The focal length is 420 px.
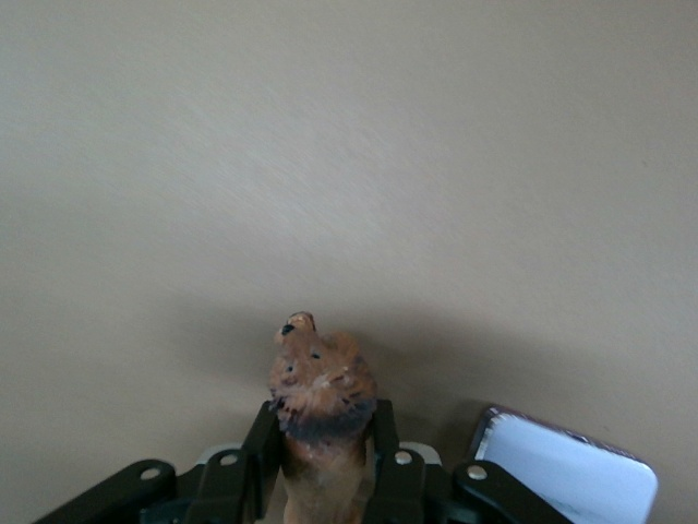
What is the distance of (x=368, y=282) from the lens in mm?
192

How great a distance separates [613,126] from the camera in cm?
18.9

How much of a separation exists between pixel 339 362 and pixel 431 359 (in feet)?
0.25

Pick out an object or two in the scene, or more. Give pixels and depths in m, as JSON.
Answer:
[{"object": "lion statue", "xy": [320, 377], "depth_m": 0.125}, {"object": "phone", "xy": [567, 475], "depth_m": 0.185}]

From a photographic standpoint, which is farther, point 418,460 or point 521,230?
point 521,230

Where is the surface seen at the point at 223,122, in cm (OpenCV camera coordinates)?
(-5.9, -6.5, 19.1)

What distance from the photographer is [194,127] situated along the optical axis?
19.1 cm

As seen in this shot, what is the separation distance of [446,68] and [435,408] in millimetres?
154

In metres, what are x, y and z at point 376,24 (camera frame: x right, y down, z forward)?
(0.011, -0.109, 0.189)

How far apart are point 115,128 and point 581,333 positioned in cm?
23.2

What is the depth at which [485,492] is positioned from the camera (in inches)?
3.96

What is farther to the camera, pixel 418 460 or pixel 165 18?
pixel 165 18

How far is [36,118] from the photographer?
19.1 cm

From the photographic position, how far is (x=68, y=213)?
0.19m

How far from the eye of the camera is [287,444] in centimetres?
13.3

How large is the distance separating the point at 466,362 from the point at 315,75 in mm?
147

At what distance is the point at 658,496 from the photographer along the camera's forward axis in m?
0.19
